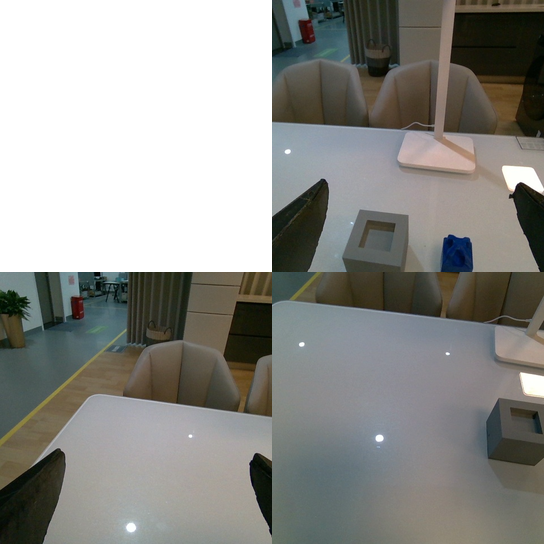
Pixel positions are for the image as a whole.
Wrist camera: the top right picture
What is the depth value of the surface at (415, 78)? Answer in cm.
91.5 cm.
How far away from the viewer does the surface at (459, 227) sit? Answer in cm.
About 47.5 cm.
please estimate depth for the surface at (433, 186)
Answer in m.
Close to 0.586 m.
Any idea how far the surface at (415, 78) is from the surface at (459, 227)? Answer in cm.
Roughly 61.6 cm in a straight line.
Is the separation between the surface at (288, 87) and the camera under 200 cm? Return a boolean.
True
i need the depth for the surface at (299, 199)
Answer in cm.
It's roughly 8.2 cm from the lens.
